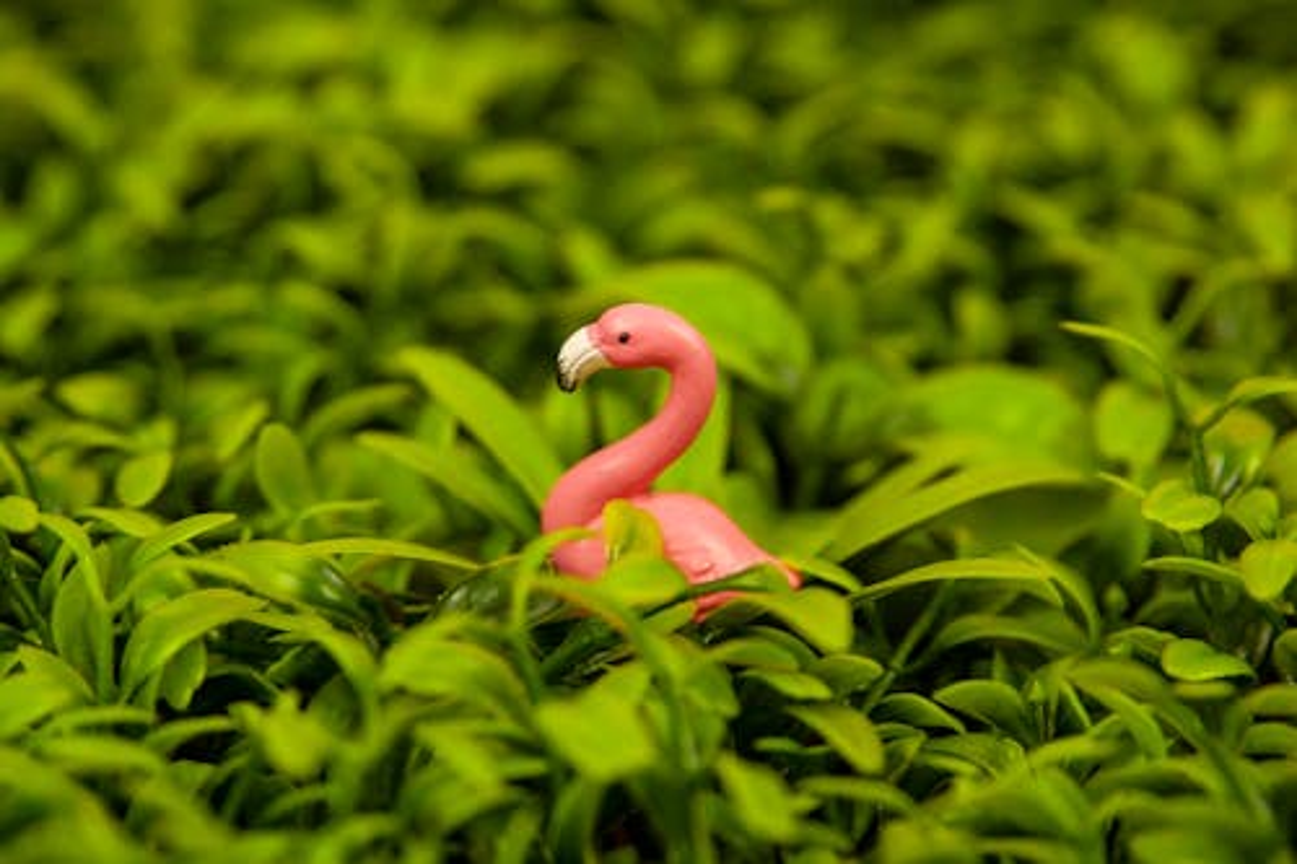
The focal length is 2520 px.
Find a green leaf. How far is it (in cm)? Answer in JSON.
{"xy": [935, 502], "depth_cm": 28.6}
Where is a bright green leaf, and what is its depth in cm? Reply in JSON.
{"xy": [486, 416], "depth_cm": 30.7}
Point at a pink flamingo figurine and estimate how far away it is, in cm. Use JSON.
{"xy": [649, 452], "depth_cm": 28.1}
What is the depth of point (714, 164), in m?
0.405
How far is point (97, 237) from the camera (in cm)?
37.5
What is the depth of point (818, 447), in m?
0.331
